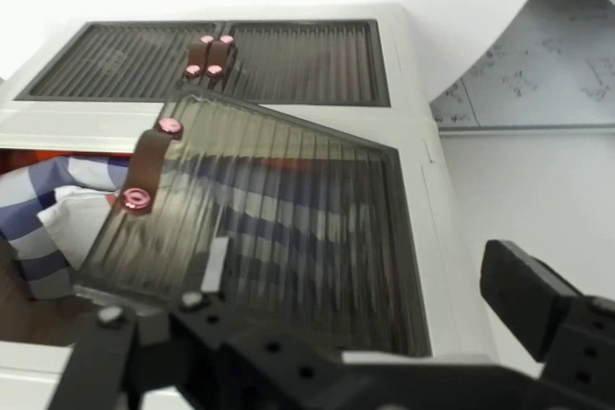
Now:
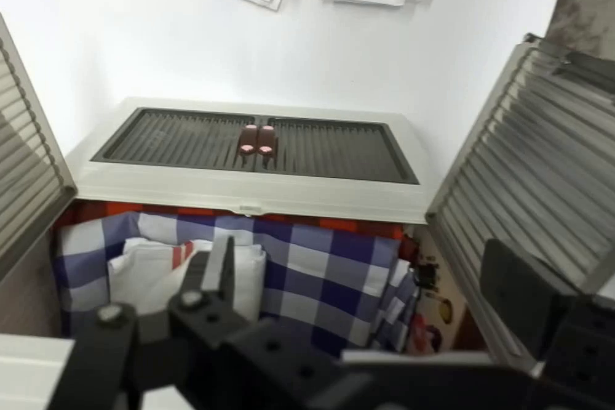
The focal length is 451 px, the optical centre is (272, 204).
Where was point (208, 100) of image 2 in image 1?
[167, 5]
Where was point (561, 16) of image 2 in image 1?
out of view
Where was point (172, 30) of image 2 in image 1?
out of view
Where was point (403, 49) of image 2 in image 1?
out of view
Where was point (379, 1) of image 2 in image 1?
out of view
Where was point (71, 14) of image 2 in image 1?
out of view
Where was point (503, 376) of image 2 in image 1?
on the gripper
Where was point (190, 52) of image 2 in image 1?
out of view
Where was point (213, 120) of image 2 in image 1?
[168, 32]
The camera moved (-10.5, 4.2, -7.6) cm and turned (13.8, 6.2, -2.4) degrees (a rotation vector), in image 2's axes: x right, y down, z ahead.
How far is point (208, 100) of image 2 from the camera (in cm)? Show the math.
In image 1: (167, 5)
Lens distortion: small
Without the rotation = (167, 5) rotated by (-13.8, -6.2, 2.4) degrees = (130, 116)
Shift in x = 130 − 208 = -78 px
Pixels from centre = 130 − 272 = -142 px
Depth = (focal length × move right − pixels from centre × move ahead) ÷ shift = (451 × (-10.5) − (-142) × (-7.6)) ÷ (-78) = (-4735.5 − 1079.2) ÷ (-78) = -5814.7 ÷ (-78) = 74.5 cm
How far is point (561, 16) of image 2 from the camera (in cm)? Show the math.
In image 1: out of view, so can't triangulate
Depth ≈ 143.7 cm
